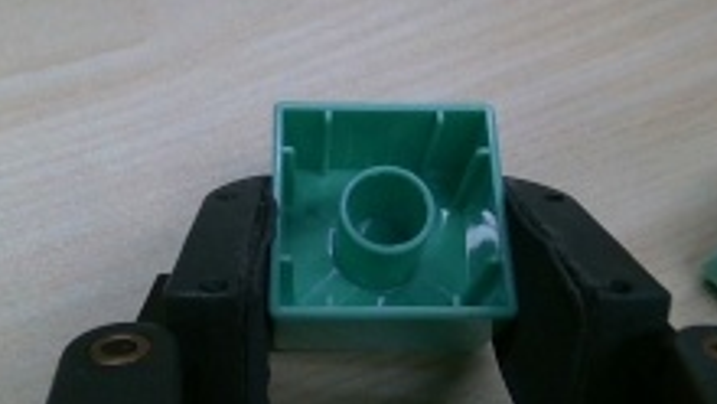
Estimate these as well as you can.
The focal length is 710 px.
For the point at (190, 125) and the point at (708, 373), whose distance to the camera is larger?
[A] the point at (190, 125) [B] the point at (708, 373)
[A] the point at (190, 125)
For the point at (392, 184) and the point at (11, 118), whose distance to the camera is larger?
[A] the point at (392, 184) [B] the point at (11, 118)
[B] the point at (11, 118)
Camera distance of the point at (464, 294)?
4in.
Give me the range from the camera to the point at (53, 223).
[A] 16in [B] 30in [C] 4in [D] 8in
[C] 4in
Depth estimate for the point at (8, 242), please.
[A] 4in [B] 9in
[A] 4in
Straight-line distance, the point at (53, 223) to the point at (464, 294)?
[A] 3in [B] 10in [C] 5in
[A] 3in
